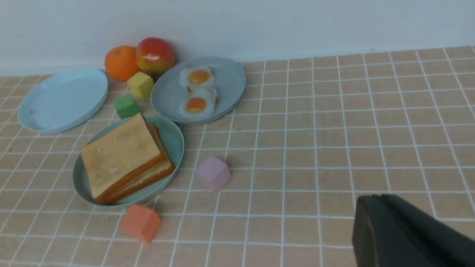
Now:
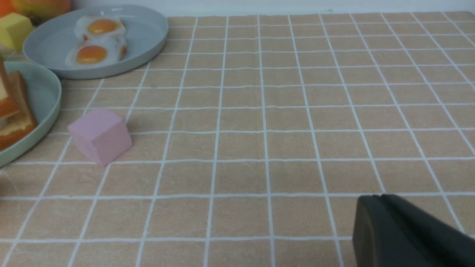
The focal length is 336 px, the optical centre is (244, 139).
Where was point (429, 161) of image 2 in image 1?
[431, 194]
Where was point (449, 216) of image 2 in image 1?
hidden
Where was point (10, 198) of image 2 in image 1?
[167, 214]
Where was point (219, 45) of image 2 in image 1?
[283, 89]
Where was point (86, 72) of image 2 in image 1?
[195, 121]
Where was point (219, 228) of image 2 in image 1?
[289, 238]
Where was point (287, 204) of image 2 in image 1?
[330, 223]
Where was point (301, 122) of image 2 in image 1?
[342, 160]
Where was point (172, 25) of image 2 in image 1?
[247, 71]
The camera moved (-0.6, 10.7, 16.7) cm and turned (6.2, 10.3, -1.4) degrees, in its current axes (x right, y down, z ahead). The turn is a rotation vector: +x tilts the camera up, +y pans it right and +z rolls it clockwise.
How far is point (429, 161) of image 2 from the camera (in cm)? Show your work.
Match in image 1: (431, 194)
Lens distortion: small
Without the rotation = (431, 194) rotated by (-6.2, -10.3, 1.4) degrees = (360, 230)
Disparity in x = 360 - 429 = -69 px
Pixels from centre = 360 - 244 = 116 px
Depth = (focal length · move right - pixels from centre · move ahead) / disparity = (336 · (-0.6) - 116 · 16.7) / (-69) = (-201.6 - 1937.2) / (-69) = -2138.8 / (-69) = 31.0 cm
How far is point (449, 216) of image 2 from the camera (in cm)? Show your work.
Match in image 1: hidden, so can't triangulate
Depth ≈ 26.0 cm
